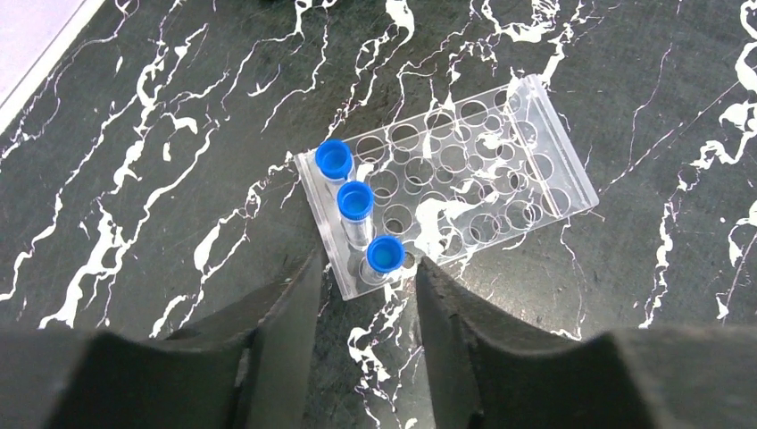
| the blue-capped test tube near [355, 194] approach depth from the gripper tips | 1.0 centimeters |
